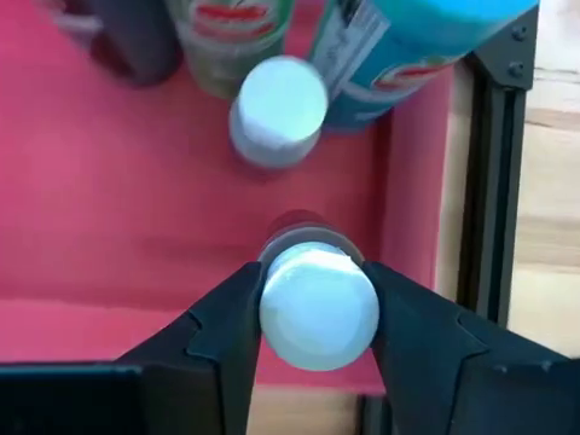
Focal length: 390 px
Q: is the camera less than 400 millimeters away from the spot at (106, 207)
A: Yes.
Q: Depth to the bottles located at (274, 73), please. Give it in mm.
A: Roughly 118 millimeters.
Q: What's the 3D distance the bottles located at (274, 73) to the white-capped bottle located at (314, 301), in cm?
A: Roughly 7.0 centimeters.
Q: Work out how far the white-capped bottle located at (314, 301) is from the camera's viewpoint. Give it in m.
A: Roughly 0.087 meters.
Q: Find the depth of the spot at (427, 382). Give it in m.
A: Roughly 0.070 meters.
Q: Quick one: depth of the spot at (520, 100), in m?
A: Roughly 0.217 meters.
